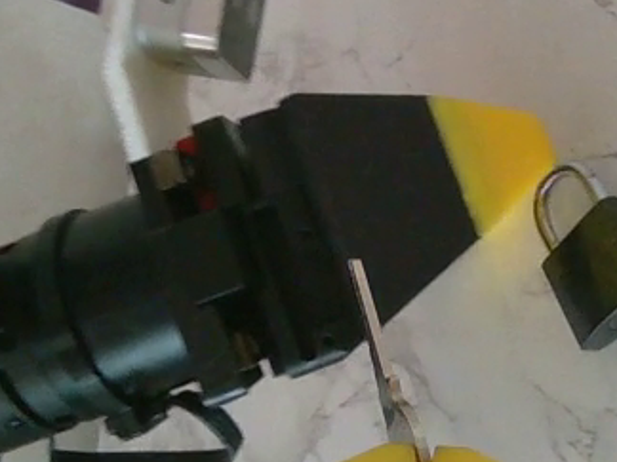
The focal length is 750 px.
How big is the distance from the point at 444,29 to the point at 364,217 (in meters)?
0.137

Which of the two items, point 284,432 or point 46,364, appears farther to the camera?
point 284,432

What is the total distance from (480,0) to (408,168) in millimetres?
117

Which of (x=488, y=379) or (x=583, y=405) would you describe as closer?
(x=583, y=405)

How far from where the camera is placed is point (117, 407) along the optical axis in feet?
0.671

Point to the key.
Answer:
[374, 341]

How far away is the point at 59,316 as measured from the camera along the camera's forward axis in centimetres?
19.5

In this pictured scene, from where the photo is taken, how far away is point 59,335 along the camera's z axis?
0.195 metres

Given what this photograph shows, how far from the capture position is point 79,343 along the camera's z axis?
0.195 metres

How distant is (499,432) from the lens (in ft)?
0.759

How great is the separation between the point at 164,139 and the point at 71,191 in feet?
1.975

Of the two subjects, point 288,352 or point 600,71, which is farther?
point 600,71

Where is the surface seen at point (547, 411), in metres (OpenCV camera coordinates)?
(0.070, 0.053, 0.213)

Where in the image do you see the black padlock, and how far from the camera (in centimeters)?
[606,255], 18.3 centimeters

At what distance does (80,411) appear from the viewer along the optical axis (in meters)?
0.205

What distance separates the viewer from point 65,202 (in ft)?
2.496

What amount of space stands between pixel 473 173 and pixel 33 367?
0.119m

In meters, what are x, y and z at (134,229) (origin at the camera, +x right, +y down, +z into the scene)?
(-0.043, -0.001, 0.198)

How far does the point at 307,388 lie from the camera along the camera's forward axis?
0.351 m
